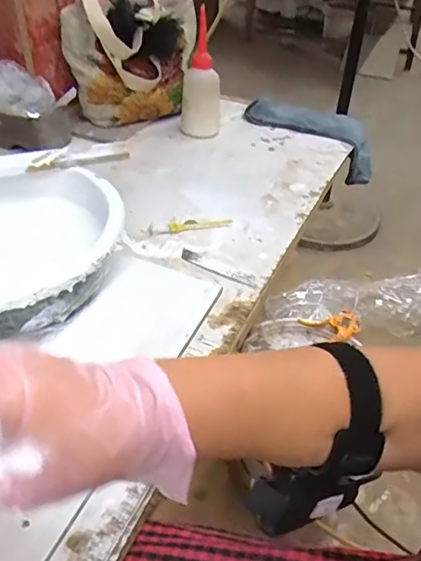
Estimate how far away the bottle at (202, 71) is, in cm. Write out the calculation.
Opposite edges: (204, 4), (194, 138)
Physical size: about 20.5 cm
Size in the image = sqrt((204 - 194)^2 + (138 - 4)^2) = 134 px
Focal length: about 520 px
Distance = focal length * physical size / size in the image = 520 * 20.5 / 134 = 79.6 cm
